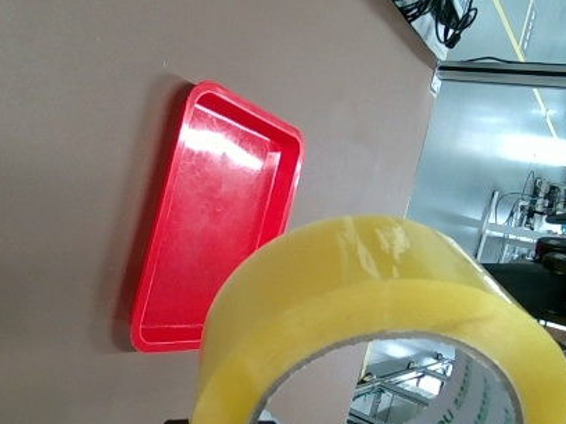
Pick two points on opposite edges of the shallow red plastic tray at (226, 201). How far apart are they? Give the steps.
Actual size ≈ 34.8 cm
Edge pixels: (187, 350), (251, 105)
Apparent size = √((251 − 187)² + (350 − 105)²) = 253 px
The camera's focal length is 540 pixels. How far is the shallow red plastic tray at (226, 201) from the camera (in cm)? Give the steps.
Distance from the camera = focal length × actual size / apparent size = 540 × 34.8 / 253 = 74.3 cm
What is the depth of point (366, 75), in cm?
102.7
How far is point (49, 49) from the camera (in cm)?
50.6
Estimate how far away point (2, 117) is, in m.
0.485
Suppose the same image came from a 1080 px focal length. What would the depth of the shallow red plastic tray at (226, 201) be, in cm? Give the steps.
Distance from the camera = focal length × actual size / apparent size = 1080 × 34.8 / 253 = 148.6 cm
